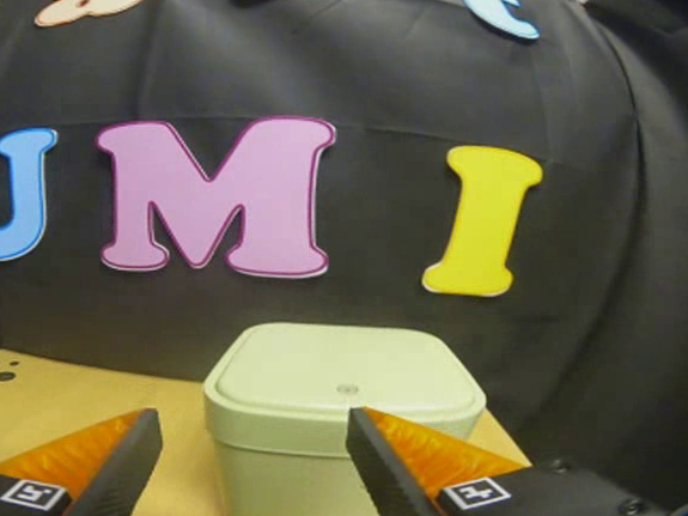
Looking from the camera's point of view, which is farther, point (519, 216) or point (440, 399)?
point (519, 216)

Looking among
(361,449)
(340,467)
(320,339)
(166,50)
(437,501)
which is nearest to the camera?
(437,501)

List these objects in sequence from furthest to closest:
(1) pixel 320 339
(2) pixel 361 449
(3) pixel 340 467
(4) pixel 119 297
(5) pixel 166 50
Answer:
(4) pixel 119 297 → (5) pixel 166 50 → (1) pixel 320 339 → (3) pixel 340 467 → (2) pixel 361 449

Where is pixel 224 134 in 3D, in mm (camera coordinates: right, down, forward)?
(-161, -208, 478)

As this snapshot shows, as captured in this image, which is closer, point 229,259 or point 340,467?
point 340,467

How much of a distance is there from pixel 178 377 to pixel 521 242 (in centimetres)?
70.9

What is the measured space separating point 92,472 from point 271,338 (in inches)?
11.11

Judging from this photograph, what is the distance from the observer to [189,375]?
62.1 centimetres

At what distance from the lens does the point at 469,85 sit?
488 mm

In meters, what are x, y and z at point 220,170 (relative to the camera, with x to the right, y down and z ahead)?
(-0.172, -0.149, 0.494)

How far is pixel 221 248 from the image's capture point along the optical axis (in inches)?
21.04

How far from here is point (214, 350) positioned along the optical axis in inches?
23.61

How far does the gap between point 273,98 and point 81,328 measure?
0.592 metres

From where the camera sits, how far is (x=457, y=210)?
21.75 inches

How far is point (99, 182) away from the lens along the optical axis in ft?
1.543

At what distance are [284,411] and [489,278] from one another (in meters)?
0.488

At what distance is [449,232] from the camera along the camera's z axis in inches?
22.22

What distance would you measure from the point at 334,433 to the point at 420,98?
1.675 ft

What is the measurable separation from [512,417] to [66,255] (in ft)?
3.406

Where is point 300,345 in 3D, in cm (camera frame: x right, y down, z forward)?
(-4.0, 9.5, 33.9)

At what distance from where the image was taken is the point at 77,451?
2.95 inches

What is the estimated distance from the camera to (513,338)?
64.7 cm
